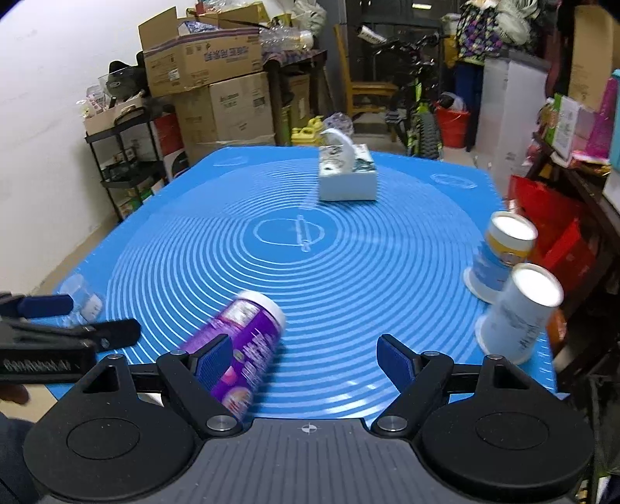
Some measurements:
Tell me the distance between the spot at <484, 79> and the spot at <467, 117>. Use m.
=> 0.369
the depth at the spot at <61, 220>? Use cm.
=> 101.5
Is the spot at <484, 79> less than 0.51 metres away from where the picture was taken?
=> nope
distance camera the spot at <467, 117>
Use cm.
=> 162.2
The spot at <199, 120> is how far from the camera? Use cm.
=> 102.2
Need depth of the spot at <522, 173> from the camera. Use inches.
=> 40.7
